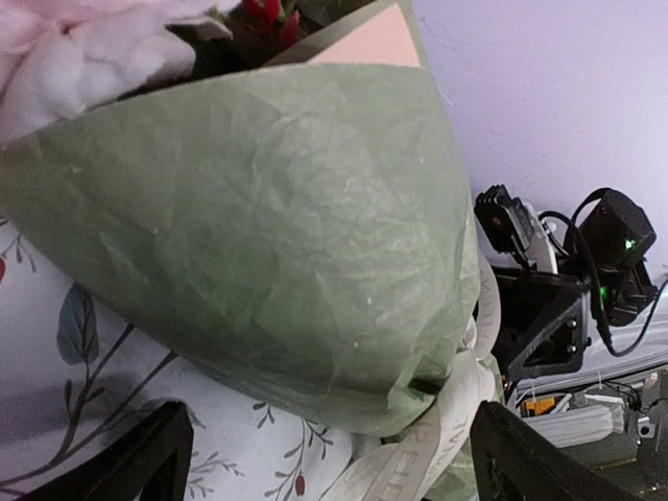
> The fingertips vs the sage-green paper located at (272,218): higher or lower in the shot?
The fingertips are lower in the shot.
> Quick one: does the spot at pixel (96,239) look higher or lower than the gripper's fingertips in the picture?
In the picture, the spot at pixel (96,239) appears higher than the gripper's fingertips.
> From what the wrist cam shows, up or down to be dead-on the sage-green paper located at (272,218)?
Go up to aim at the sage-green paper.
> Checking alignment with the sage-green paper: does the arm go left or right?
Hmm, left.
